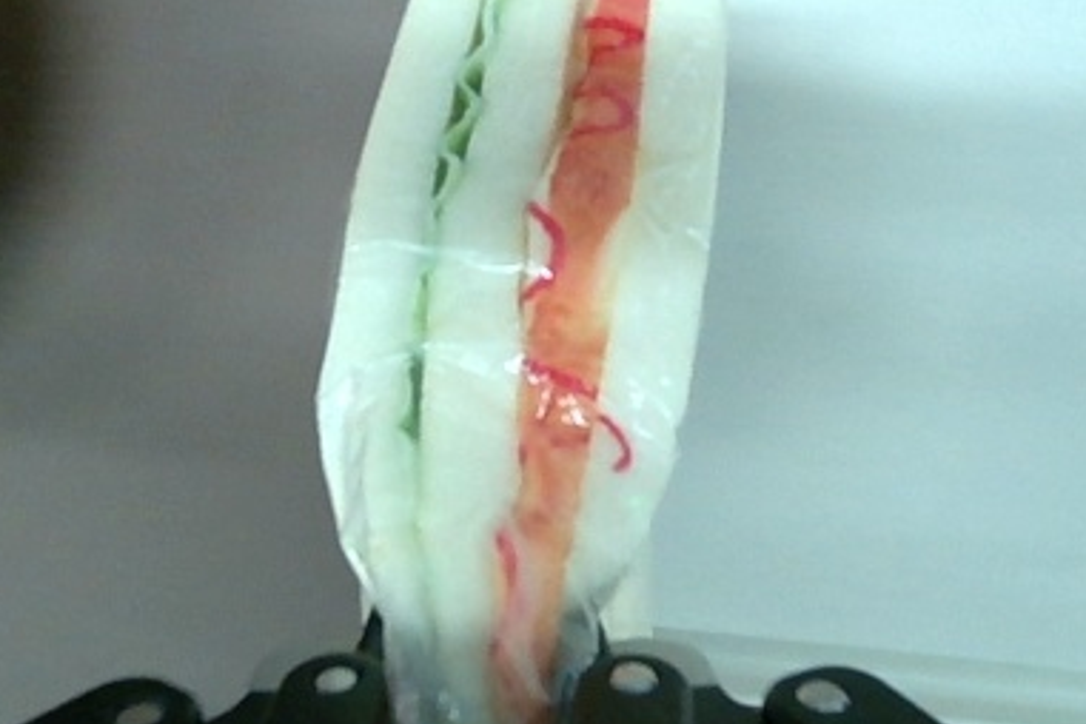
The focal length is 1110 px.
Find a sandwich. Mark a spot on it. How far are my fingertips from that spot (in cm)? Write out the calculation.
Where the fingertips would meet: pixel (498, 591), depth ≈ 16.3 cm
Sandwich: pixel (517, 391), depth ≈ 13.6 cm
Forward = object depth − fingertip depth = 13.6 − 16.3 = -2.7 cm
Right of the fingertips ≈ 0.4 cm
Down from the fingertips ≈ -3.3 cm
Straight-line distance = √(forward² + right² + down²) = √((-2.7)² + 0.4² + (-3.3)²) = 4.3 cm
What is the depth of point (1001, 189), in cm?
30.8
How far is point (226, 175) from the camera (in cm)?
32.6
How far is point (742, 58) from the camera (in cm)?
30.3
